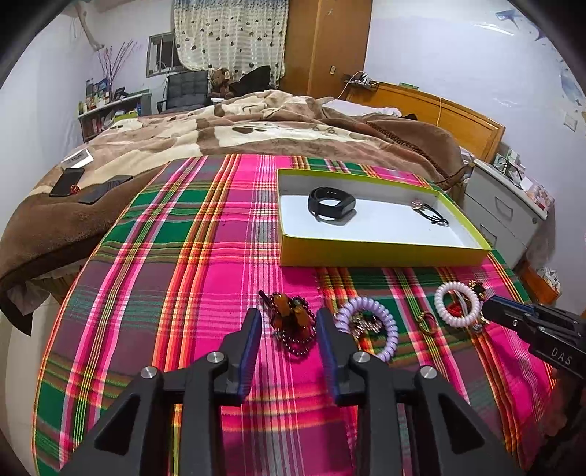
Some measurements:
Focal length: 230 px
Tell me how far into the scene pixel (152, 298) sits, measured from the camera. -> 6.3 inches
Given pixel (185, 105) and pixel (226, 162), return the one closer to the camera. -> pixel (226, 162)
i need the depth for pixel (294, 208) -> 10.8 inches
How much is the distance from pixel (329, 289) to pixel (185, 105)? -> 96.5 inches
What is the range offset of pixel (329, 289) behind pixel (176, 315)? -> 1.4 inches
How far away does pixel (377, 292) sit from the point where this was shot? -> 7.5 inches
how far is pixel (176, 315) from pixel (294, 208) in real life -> 7.3 inches
